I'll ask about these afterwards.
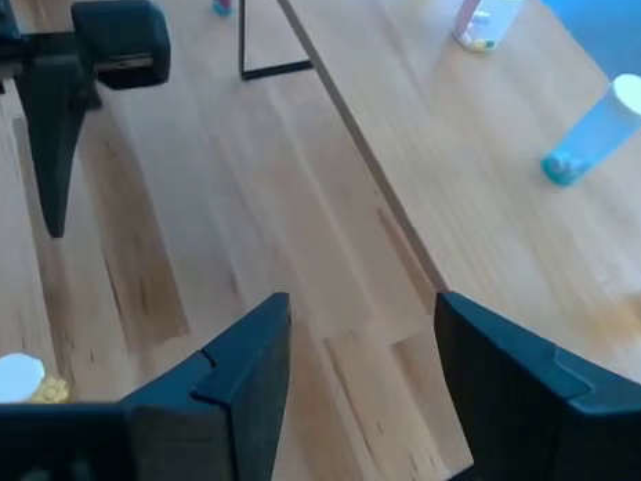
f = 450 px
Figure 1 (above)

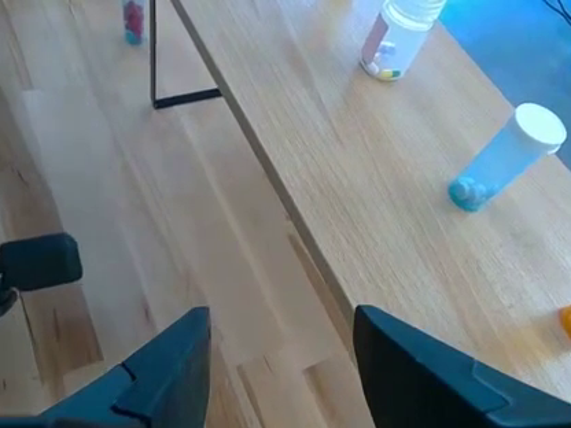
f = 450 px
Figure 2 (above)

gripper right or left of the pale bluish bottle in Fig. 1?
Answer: Left
